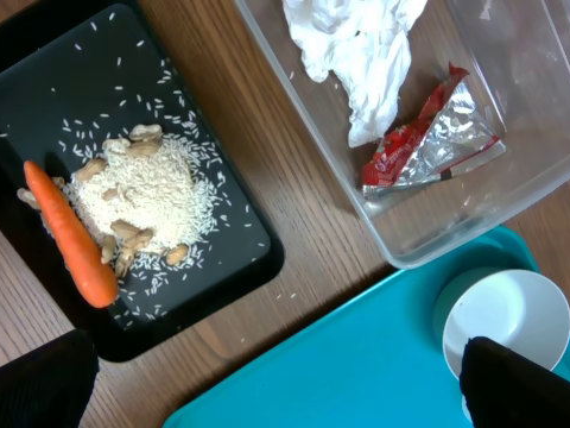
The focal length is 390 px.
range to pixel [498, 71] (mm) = 334
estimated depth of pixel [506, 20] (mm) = 297
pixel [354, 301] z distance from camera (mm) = 367
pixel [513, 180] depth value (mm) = 358
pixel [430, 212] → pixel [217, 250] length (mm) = 203
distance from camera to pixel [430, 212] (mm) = 367
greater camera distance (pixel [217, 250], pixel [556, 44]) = pixel [217, 250]
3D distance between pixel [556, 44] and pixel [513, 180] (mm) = 129
